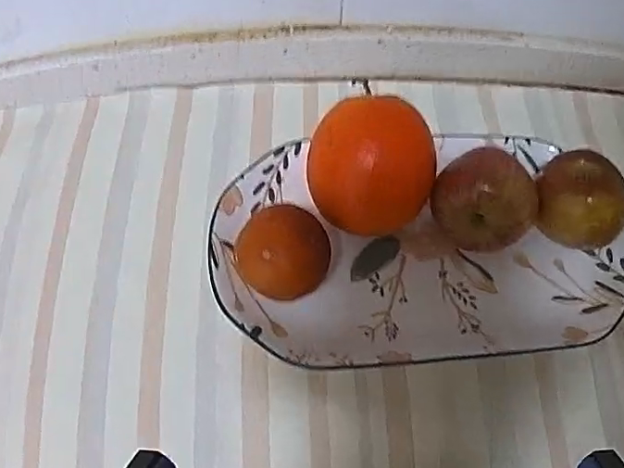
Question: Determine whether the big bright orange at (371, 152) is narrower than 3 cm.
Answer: Nope.

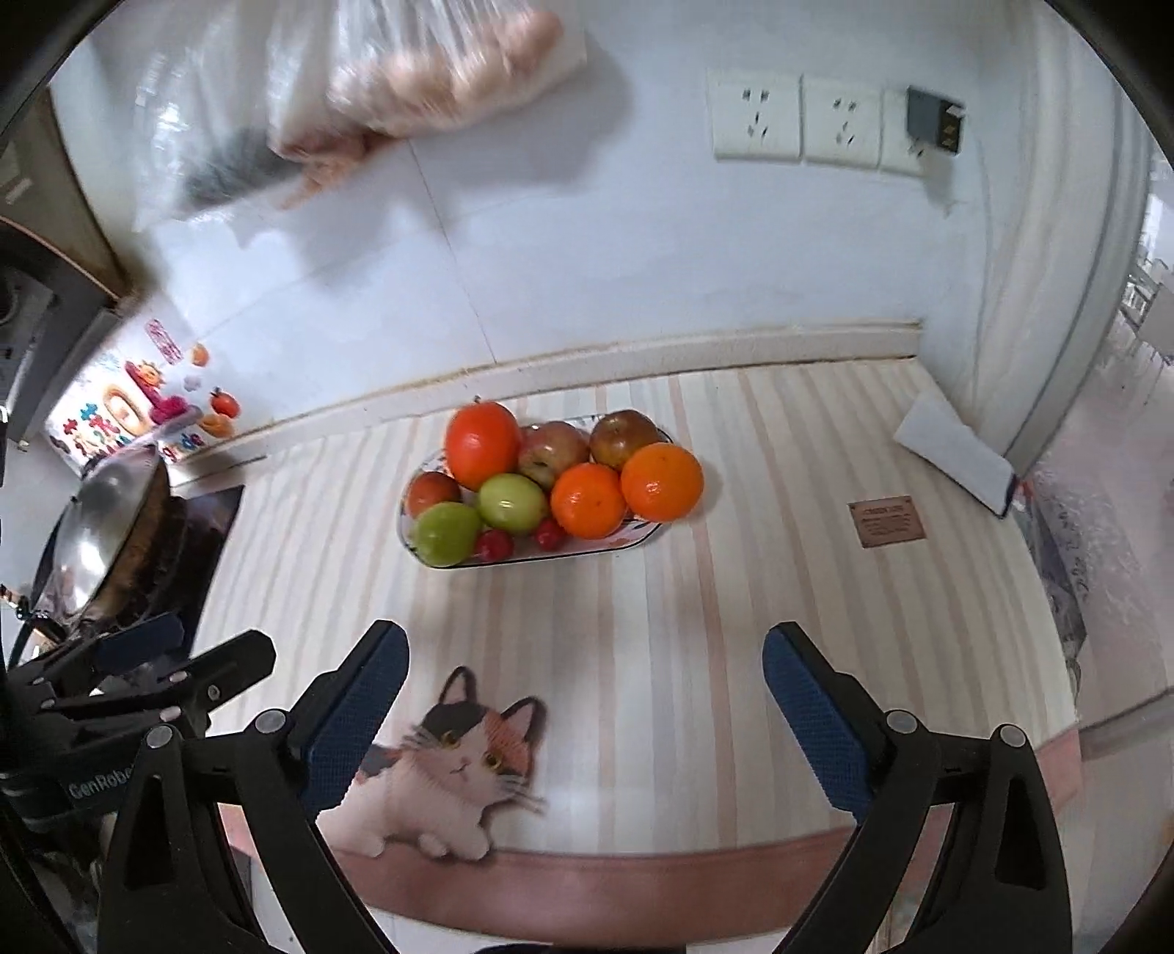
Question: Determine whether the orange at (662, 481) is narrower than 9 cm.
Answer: Yep.

